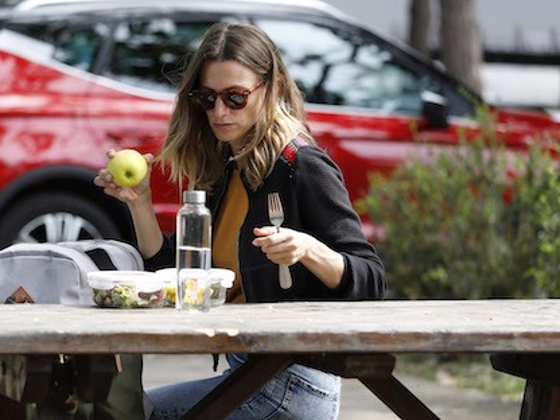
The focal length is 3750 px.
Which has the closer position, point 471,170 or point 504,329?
point 504,329

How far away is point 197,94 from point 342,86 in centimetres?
1154

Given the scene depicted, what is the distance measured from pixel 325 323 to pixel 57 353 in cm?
67

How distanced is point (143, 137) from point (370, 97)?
1.73 meters

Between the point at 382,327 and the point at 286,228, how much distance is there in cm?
141

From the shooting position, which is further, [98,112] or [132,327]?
[98,112]

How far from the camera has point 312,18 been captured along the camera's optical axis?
66.3 feet

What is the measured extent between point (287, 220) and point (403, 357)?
9399 mm

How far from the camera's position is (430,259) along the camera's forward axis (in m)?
17.9

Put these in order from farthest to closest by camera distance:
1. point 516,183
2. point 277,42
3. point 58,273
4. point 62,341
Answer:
point 277,42 > point 516,183 > point 58,273 > point 62,341

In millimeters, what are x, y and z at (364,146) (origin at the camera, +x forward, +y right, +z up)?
(19696, 442, 336)

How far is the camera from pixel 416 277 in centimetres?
1799

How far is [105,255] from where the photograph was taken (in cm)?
854

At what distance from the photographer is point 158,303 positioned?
310 inches

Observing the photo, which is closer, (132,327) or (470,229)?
(132,327)

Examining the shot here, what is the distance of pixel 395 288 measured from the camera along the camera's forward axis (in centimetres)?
1813

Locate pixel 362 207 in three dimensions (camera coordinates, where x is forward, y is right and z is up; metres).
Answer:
(18.57, 0.41, 0.01)

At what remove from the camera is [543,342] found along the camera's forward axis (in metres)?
7.31

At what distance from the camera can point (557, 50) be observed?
5313cm

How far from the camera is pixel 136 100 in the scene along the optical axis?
62.8ft

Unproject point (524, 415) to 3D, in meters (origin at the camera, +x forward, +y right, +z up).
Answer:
(8.94, 0.58, -0.49)

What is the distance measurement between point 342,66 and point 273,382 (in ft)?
38.9

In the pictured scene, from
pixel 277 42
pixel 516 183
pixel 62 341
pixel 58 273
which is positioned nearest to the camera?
pixel 62 341
